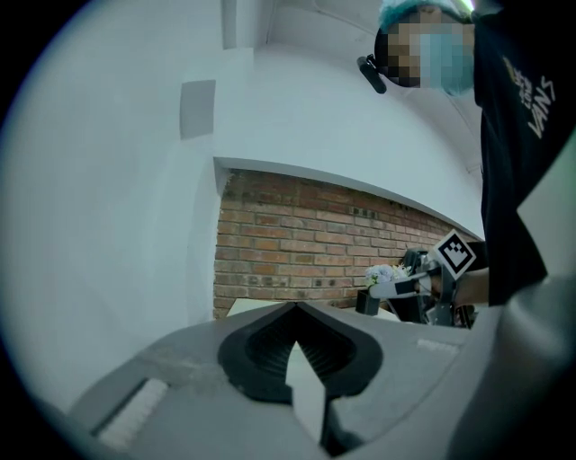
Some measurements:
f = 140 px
The depth of the spot at 304,269 is 64 cm.
Of the spot at 332,268 and the spot at 276,168, nearest the camera position is the spot at 276,168.
Between the spot at 249,257 and the spot at 353,272, the one more in the foreground is the spot at 249,257.
